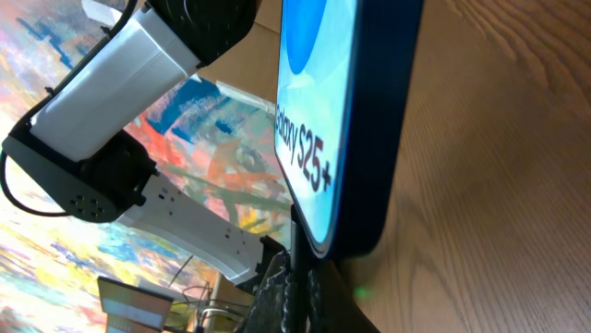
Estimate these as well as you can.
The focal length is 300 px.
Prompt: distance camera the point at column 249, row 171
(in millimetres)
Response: In this image, the depth of the point at column 249, row 171 is roughly 1129 millimetres.

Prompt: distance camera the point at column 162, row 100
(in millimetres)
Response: In this image, the depth of the point at column 162, row 100 is roughly 949 millimetres.

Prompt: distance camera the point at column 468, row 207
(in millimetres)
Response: In this image, the depth of the point at column 468, row 207 is roughly 324 millimetres.

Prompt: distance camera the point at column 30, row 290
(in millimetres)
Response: In this image, the depth of the point at column 30, row 290 is roughly 1779 millimetres.

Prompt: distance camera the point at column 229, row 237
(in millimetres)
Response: In this image, the depth of the point at column 229, row 237 is roughly 414 millimetres.

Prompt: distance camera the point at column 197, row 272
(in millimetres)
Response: In this image, the depth of the point at column 197, row 272 is roughly 1550 millimetres.

